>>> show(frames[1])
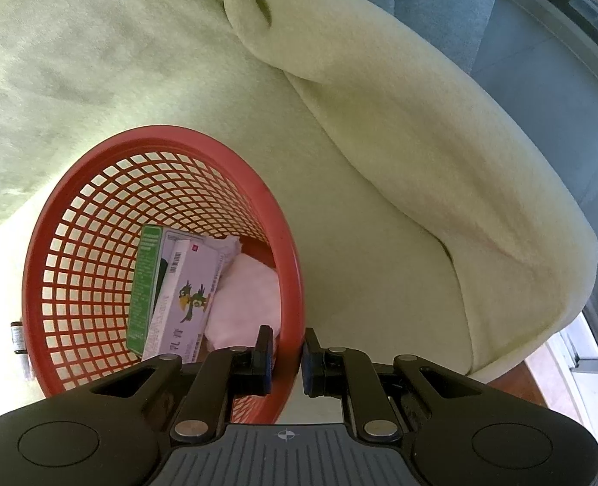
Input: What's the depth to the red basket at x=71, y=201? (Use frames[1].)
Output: Around 16.8 cm
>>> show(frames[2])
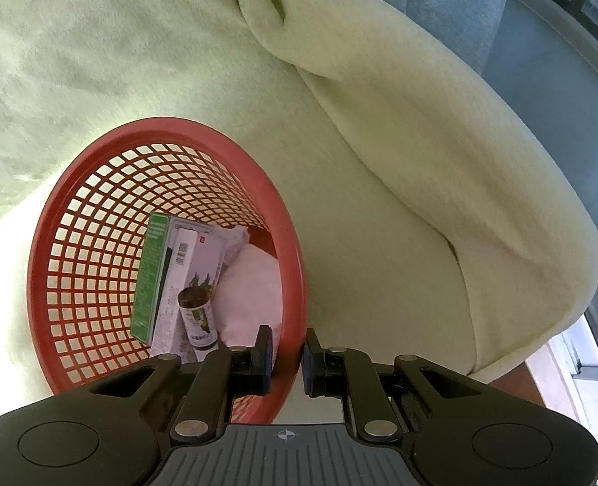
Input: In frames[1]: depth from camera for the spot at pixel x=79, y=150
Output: Around 33.1 cm
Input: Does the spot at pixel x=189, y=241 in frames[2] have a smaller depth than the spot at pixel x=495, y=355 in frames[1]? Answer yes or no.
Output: Yes
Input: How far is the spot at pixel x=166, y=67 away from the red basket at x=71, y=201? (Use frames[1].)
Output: Around 23.9 cm
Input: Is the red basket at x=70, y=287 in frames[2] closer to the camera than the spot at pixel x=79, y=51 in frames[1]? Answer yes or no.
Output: Yes
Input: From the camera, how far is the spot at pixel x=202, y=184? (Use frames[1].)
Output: Around 19.4 cm
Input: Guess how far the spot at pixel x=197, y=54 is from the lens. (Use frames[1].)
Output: Around 32.7 cm
